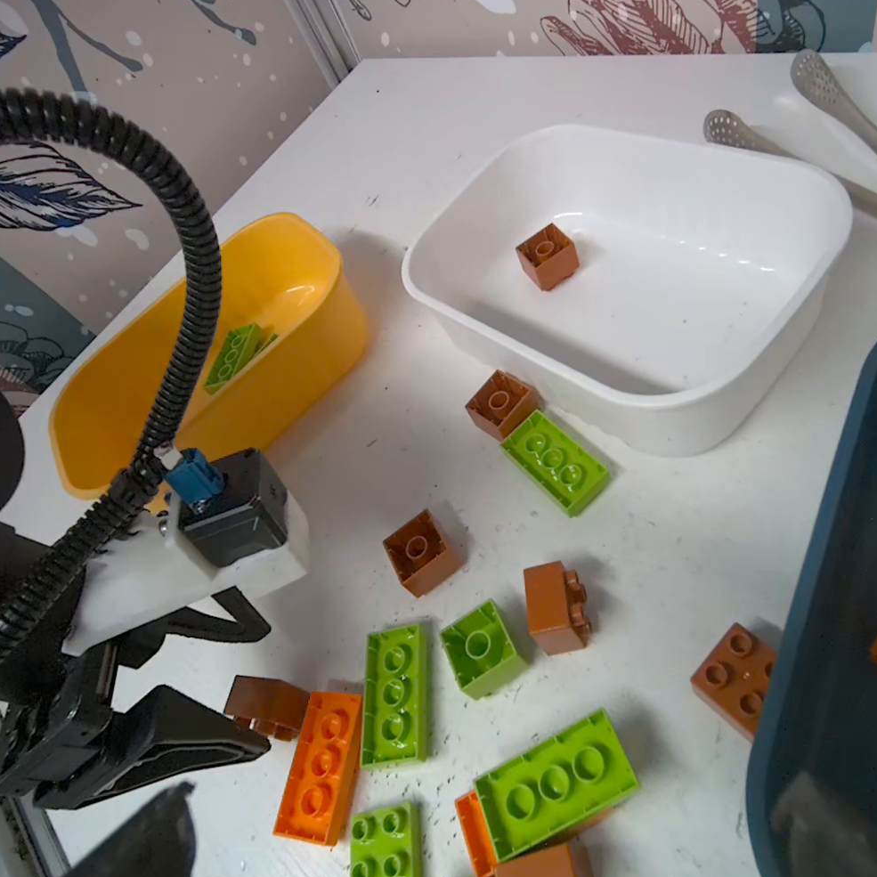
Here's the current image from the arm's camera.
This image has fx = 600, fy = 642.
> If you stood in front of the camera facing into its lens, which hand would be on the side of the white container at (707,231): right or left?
left
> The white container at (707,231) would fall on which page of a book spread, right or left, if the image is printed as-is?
right
